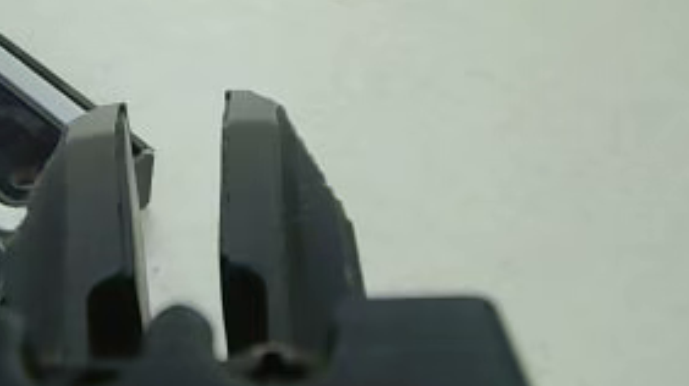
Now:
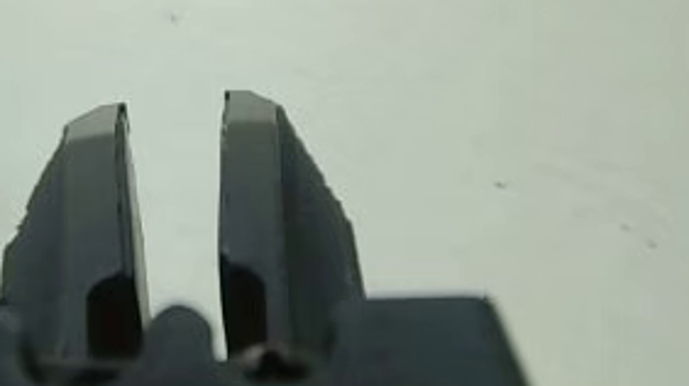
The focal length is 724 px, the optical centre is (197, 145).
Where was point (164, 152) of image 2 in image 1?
[354, 147]
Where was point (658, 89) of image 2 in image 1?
out of view
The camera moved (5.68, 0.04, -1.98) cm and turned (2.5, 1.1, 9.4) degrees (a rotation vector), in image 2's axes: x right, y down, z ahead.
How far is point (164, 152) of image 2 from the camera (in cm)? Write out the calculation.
Same point in image 1: (354, 147)
Lens distortion: small
Without the rotation = (354, 147) rotated by (-2.5, -1.1, -9.4) degrees = (340, 154)
Shift in x = 340 − 164 = 176 px
Pixels from centre = 340 − 197 = 143 px
Depth = (focal length × move right − pixels from centre × move ahead) ÷ shift = (724 × 5.68 − 143 × (-1.98)) ÷ 176 = (4112.32 − (-283.14)) ÷ 176 = 4395.46 ÷ 176 = 25.0 cm
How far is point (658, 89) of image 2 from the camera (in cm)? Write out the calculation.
Same point in image 1: out of view, so can't triangulate
Estimated depth ≈ 27.9 cm
